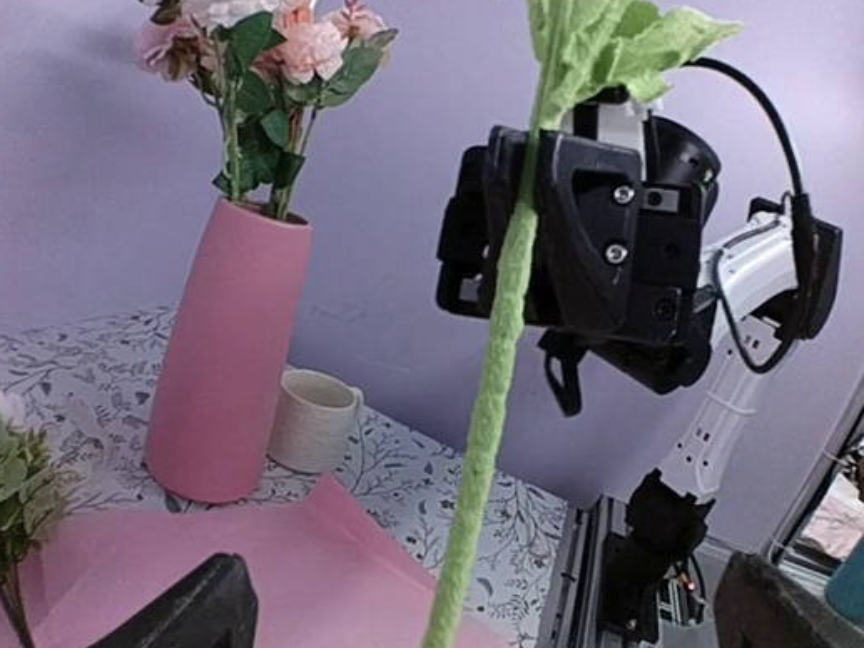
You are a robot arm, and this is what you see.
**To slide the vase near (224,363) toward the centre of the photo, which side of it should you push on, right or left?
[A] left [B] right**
[A] left

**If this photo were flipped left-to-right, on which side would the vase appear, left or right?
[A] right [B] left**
[A] right

